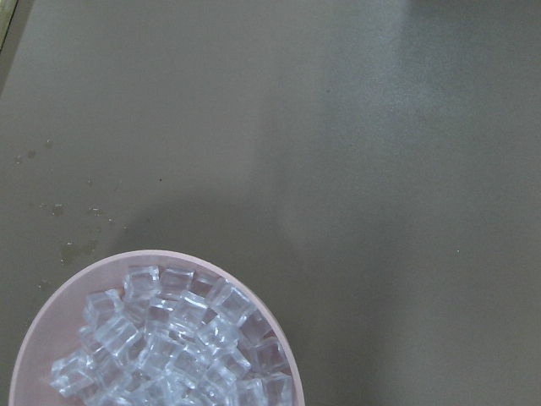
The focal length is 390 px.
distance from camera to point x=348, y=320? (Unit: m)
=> 0.322 metres, roughly.
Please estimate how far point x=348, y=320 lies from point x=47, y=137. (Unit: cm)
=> 34.7 centimetres or so.
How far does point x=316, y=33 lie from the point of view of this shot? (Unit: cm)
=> 36.0 centimetres.
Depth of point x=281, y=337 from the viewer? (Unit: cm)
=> It's 23.4 centimetres away.
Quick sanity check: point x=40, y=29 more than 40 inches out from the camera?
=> no
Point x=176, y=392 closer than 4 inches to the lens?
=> no
